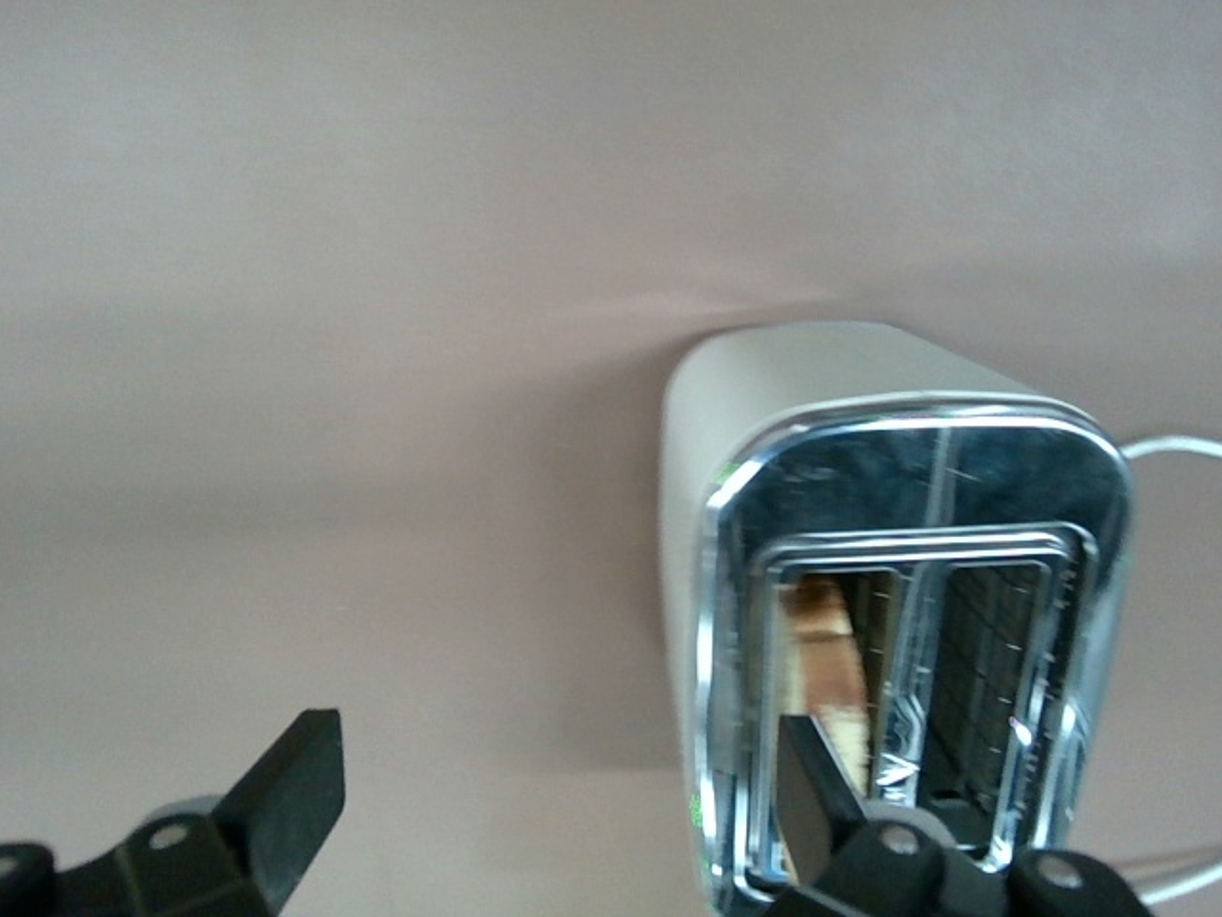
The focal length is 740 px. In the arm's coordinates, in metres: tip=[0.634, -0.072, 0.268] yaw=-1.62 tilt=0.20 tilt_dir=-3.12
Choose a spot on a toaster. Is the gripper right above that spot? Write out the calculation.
Toaster: at (766, 461)
Spot straight below the gripper: (584, 418)
Offset right in the image ≈ 0.062 m
Offset up in the image ≈ 0.033 m (as if seen from straight overhead; perspective puts the point's pixel below the landing spot)
Image right, in the arm's axes = (cos(yaw), sin(yaw)) = (cos(-1.62), sin(-1.62)) = (-0.049, -0.999)
Image up, in the arm's axes = (-sin(yaw), cos(yaw)) = (0.999, -0.049)
Move = offset right × image right + offset up × image up = 0.062 × (-0.049, -0.999) + 0.033 × (0.999, -0.049) = (0.030, -0.064) m
Goal = tip + move = (0.634, -0.072) + (0.030, -0.064) = (0.664, -0.136) m
Distance to move = √(0.030² + (-0.064)²) = 0.071 m
Lined up (within 0.02 m)? 0.071 ≥ 0.02, so no
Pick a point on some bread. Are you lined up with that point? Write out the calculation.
Bread: at (827, 661)
Spot straight below the gripper: (584, 418)
Offset right in the image ≈ 0.088 m
Offset up in the image ≈ -0.042 m
Image right, in the arm's axes = (cos(yaw), sin(yaw)) = (cos(-1.62), sin(-1.62)) = (-0.049, -0.999)
Image up, in the arm's axes = (-sin(yaw), cos(yaw)) = (0.999, -0.049)
Move = offset right × image right + offset up × image up = 0.088 × (-0.049, -0.999) + (-0.042) × (0.999, -0.049) = (-0.046, -0.086) m
Goal = tip + move = (0.634, -0.072) + (-0.046, -0.086) = (0.588, -0.158) m
Distance to move = √((-0.046)² + (-0.086)²) = 0.098 m
Lined up (within 0.02 m)? 0.098 ≥ 0.02, so no
